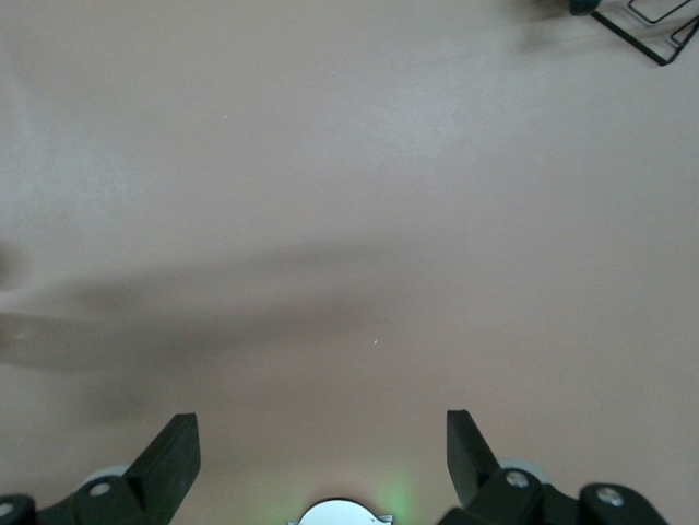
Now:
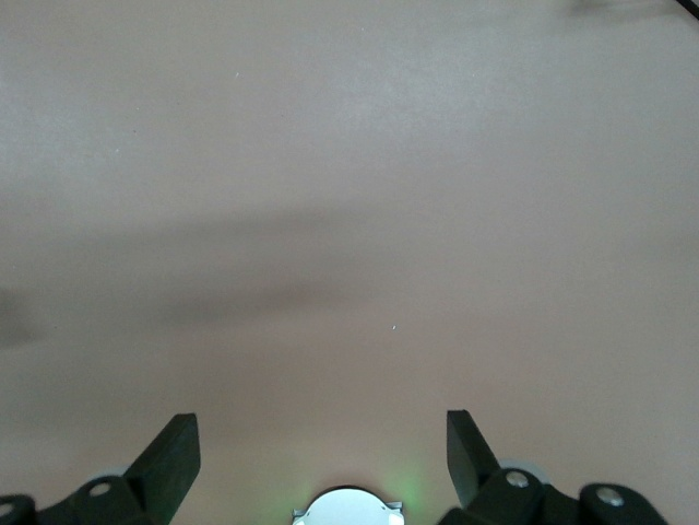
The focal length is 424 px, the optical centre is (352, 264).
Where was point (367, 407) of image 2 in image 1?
[354, 419]
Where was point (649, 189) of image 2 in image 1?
[611, 205]
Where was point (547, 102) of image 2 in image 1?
[506, 128]
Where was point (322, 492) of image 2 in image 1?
[314, 504]
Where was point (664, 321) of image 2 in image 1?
[639, 331]
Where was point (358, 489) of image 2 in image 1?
[349, 501]
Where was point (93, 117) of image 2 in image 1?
[103, 157]
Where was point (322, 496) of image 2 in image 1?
[314, 507]
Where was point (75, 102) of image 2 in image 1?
[89, 145]
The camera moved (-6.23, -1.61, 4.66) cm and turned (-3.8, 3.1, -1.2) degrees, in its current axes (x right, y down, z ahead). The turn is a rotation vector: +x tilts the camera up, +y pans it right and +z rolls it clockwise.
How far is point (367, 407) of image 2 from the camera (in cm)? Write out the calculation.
Same point in image 1: (354, 419)
Lens distortion: small
Corrected for the turn = (354, 419) rotated by (3.8, -3.1, 1.2) degrees = (328, 388)
Disparity in x = 328 − 367 = -39 px
Pixels from centre = 328 − 352 = -24 px
Depth = (focal length × move right − pixels from centre × move ahead) / disparity = (424 × (-6.23) − (-24) × 4.66) / (-39) = (-2641.52 − (-111.84)) / (-39) = -2529.68 / (-39) = 64.9 cm
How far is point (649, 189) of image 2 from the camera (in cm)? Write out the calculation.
Same point in image 1: (611, 205)
Lens distortion: small
Corrected for the turn = (611, 205) rotated by (3.8, -3.1, 1.2) degrees = (584, 183)
Disparity in x = 584 − 649 = -65 px
Pixels from centre = 584 − 352 = 232 px
Depth = (focal length × move right − pixels from centre × move ahead) / disparity = (424 × (-6.23) − 232 × 4.66) / (-65) = (-2641.52 − 1081.12) / (-65) = -3722.64 / (-65) = 57.3 cm
